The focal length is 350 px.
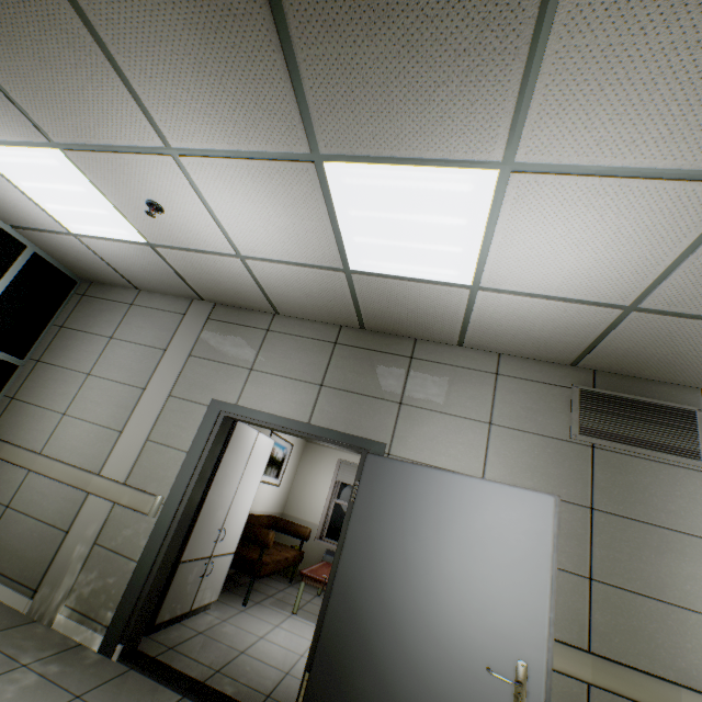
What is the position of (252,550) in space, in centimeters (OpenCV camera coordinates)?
(-152, 309, 544)

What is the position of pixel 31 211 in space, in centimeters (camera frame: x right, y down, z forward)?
(-313, -137, 344)

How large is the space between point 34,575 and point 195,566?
1369mm

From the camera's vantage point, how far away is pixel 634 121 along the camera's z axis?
140 cm

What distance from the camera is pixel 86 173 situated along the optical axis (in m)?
2.68

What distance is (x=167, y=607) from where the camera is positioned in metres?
3.42

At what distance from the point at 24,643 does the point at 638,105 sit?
4973mm

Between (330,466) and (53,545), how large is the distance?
5399mm

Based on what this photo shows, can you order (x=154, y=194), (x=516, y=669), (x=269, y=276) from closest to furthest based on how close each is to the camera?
(x=516, y=669) → (x=154, y=194) → (x=269, y=276)

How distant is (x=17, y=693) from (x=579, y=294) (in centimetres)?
442

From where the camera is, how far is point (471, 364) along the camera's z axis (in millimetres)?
3400

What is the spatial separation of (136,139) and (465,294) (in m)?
2.46

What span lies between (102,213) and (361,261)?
2.38 metres

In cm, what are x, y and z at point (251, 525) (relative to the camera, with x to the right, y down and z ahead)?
(-144, 254, 509)

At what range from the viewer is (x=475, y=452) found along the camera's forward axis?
120 inches

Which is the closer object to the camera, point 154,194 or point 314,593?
point 154,194

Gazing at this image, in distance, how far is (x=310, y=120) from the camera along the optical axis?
1.79m

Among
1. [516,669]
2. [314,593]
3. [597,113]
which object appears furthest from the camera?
[314,593]

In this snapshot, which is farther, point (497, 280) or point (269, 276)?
point (269, 276)

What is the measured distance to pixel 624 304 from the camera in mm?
2326

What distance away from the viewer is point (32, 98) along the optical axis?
7.07 ft

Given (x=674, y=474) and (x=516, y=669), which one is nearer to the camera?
(x=516, y=669)

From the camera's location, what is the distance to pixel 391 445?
319 centimetres
